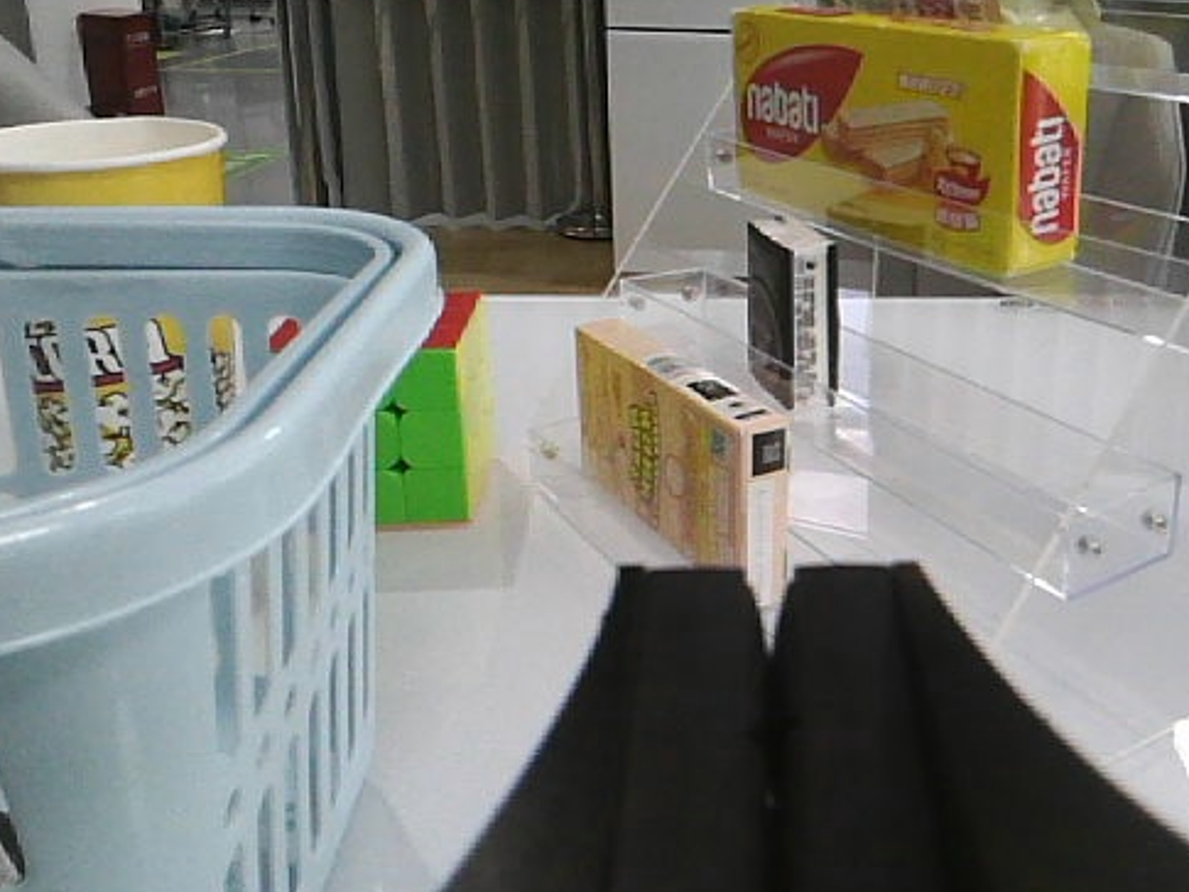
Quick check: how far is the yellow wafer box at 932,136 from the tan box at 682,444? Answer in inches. 6.5 inches
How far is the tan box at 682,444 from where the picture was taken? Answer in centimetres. 51.6 centimetres
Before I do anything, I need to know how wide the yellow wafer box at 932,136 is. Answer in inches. 3.6 inches
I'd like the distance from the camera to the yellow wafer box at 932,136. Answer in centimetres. 48.0 centimetres
